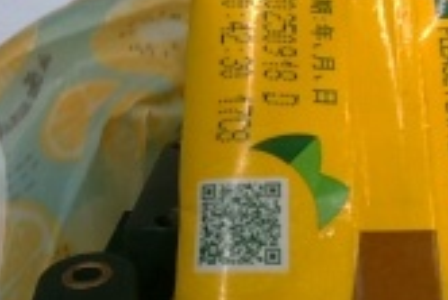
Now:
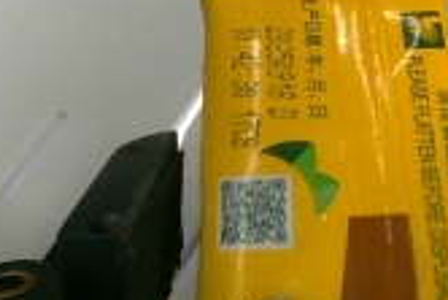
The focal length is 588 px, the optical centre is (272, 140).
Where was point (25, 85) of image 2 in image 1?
out of view
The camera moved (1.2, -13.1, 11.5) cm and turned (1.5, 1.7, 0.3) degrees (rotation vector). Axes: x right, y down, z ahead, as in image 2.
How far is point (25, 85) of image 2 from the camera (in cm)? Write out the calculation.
In image 1: out of view, so can't triangulate
Depth ≈ 20.9 cm
